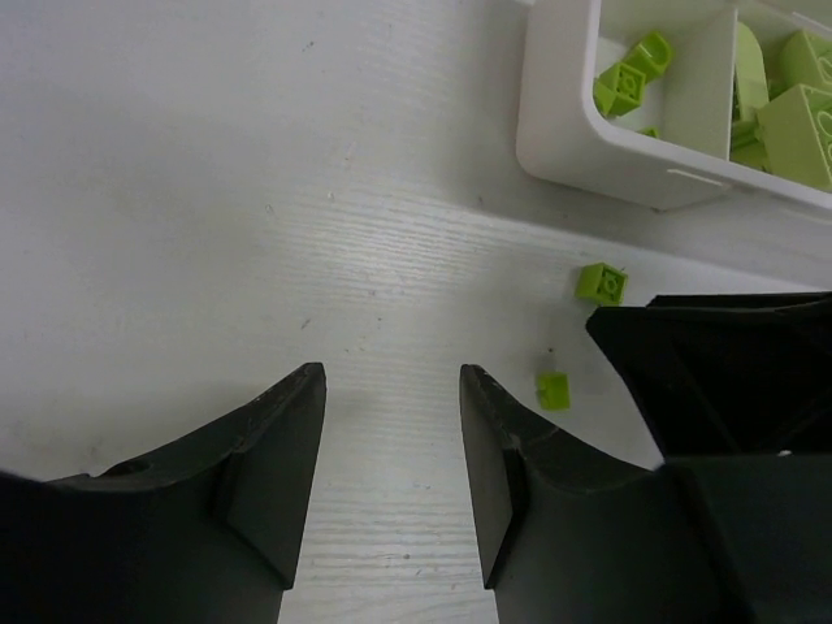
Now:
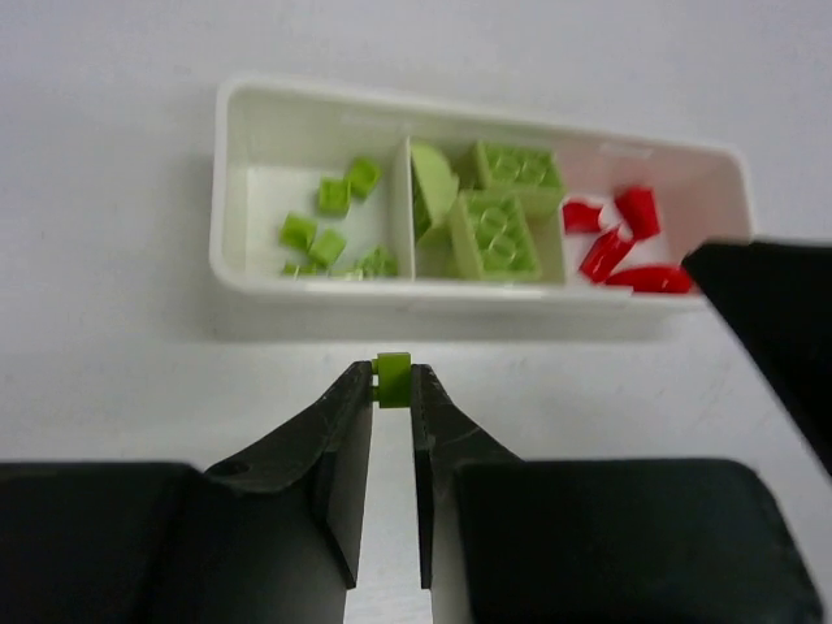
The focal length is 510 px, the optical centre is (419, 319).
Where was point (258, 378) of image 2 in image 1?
[520, 258]
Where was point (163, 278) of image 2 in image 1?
[437, 122]
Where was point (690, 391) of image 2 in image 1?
out of view
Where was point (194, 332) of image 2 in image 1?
[463, 191]
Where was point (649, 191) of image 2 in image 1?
out of view
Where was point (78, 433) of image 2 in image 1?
[340, 281]
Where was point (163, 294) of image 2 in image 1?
[436, 140]
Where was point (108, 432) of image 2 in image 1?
[370, 286]
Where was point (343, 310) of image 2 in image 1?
[606, 200]
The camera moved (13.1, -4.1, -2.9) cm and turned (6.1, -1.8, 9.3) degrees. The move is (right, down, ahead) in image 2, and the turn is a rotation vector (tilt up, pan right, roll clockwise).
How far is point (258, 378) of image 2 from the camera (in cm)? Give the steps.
In image 1: (520, 258)
Lens distortion: small
With the camera's turn undone = (520, 258) rotated by (-6.1, 1.8, -9.3) degrees = (529, 295)
Disparity in x = 529 - 258 = 271 px
Pixels from centre = 529 - 419 = 110 px
Depth = (focal length · move right - pixels from centre · move ahead) / disparity = (510 · 13.1 - 110 · (-2.9)) / 271 = (6681 - (-319)) / 271 = 7000 / 271 = 25.8 cm
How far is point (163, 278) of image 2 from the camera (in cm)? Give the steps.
In image 1: (437, 122)
Lens distortion: small
With the camera's turn undone = (437, 122) rotated by (-6.1, 1.8, -9.3) degrees = (425, 180)
Disparity in x = 425 - 163 = 262 px
Pixels from centre = 425 - 419 = 6 px
Depth = (focal length · move right - pixels from centre · move ahead) / disparity = (510 · 13.1 - 6 · (-2.9)) / 262 = (6681 - (-17.4)) / 262 = 6698.4 / 262 = 25.6 cm
